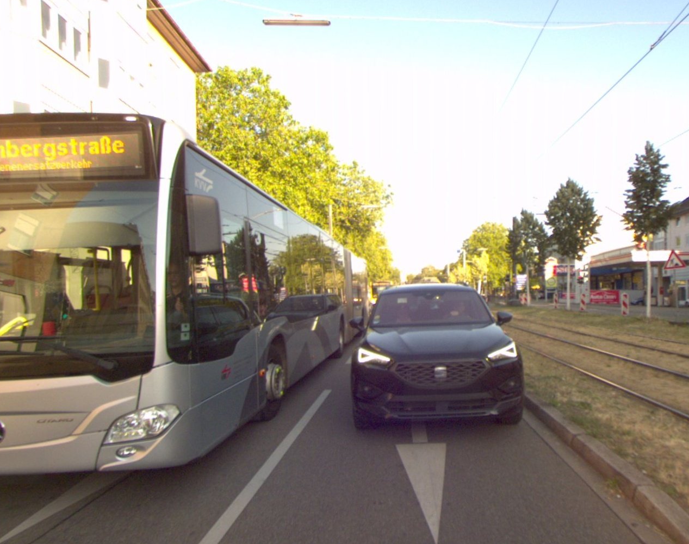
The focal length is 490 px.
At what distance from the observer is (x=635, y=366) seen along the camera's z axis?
9.01 m

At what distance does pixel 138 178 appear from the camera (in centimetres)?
376

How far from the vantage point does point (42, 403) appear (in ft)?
11.8

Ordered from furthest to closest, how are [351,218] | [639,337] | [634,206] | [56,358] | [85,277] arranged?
[351,218] → [634,206] → [639,337] → [85,277] → [56,358]

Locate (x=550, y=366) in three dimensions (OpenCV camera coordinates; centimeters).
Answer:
(404, 183, 912)

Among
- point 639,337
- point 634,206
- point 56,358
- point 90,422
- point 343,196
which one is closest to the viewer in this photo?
point 90,422

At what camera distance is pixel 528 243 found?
37.9m

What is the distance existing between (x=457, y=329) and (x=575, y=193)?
27.2 m

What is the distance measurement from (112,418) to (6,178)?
188 centimetres

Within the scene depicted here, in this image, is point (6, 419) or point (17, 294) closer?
point (6, 419)

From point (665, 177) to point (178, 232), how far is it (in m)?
20.9

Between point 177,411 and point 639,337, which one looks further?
point 639,337

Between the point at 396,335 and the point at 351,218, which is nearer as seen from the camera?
the point at 396,335

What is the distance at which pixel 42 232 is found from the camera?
158 inches

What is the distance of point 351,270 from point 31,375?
11.3 metres

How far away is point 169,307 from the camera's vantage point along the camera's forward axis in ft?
15.2

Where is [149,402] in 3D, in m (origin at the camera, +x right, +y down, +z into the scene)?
(-1.31, 0.91, 3.52)

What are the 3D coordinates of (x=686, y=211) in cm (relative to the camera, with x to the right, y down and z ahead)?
(4361, -778, 5877)

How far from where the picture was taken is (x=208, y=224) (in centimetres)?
395

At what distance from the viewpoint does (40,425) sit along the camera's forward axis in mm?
3546

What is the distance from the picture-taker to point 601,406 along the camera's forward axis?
569cm

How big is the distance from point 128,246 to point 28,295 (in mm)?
2490

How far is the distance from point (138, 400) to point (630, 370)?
825 centimetres
